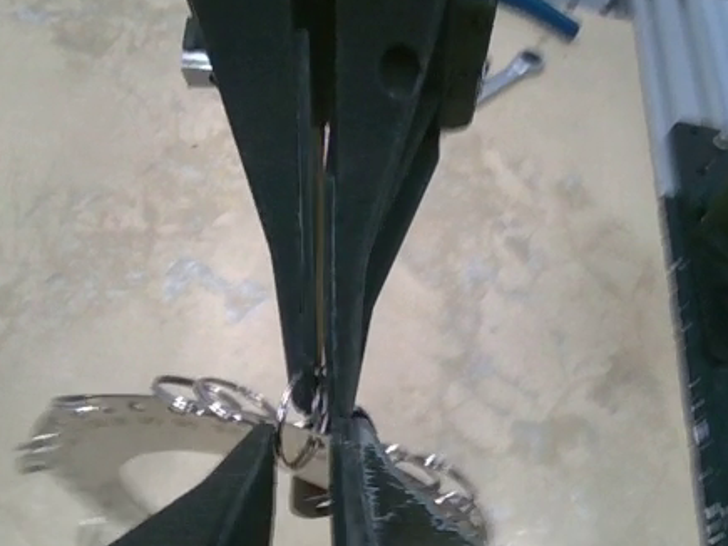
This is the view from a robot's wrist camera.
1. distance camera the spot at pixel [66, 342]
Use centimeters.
Roughly 35.6 centimeters.
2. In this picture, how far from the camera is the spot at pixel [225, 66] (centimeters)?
Roughly 13.5 centimeters.
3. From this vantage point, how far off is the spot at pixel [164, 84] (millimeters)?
Roughly 482 millimeters.
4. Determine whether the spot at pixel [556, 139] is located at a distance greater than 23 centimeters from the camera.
Yes.
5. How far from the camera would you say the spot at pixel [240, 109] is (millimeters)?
Roughly 138 millimeters.
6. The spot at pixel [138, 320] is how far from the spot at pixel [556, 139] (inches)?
Roughly 12.1 inches.
